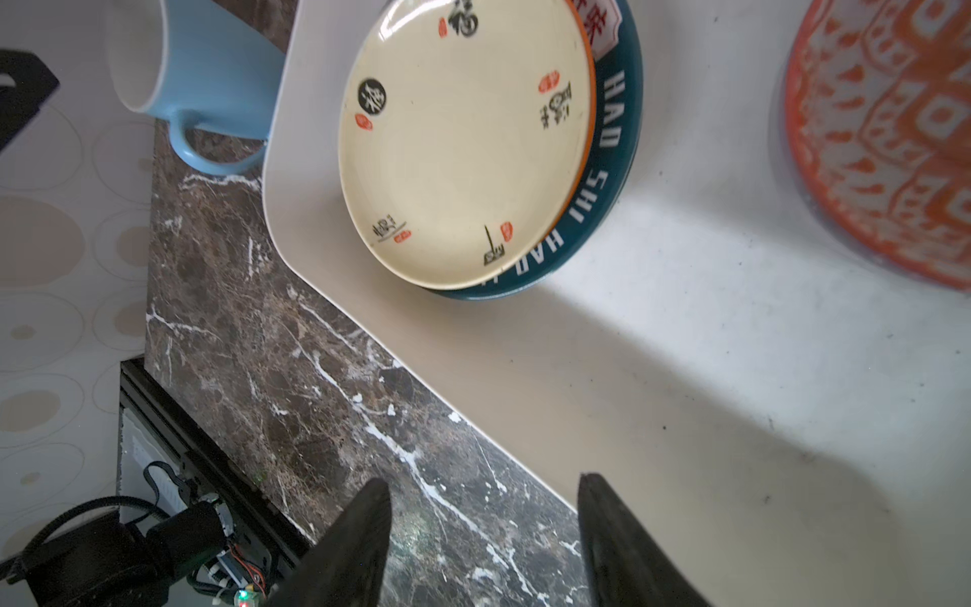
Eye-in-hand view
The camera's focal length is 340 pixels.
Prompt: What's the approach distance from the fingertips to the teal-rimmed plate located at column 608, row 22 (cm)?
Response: About 13.3 cm.

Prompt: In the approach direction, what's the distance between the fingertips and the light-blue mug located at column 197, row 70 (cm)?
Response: Looks like 19.7 cm.

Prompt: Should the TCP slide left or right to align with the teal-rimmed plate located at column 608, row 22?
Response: Going by the photo, right.

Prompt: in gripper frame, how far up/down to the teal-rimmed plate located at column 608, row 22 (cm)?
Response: You'd move 12.5 cm up.

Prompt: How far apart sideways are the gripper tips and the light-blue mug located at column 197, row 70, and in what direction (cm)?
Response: About 18.2 cm left.

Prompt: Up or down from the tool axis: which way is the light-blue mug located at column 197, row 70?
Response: Move the gripper up.

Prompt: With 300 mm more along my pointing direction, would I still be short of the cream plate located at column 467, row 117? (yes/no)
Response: No

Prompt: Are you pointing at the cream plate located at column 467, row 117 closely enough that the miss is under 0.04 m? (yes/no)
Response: No

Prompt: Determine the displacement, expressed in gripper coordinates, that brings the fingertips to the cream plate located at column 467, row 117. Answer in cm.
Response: It's 0.8 cm left, 8.8 cm up and 14.9 cm forward in the gripper's frame.

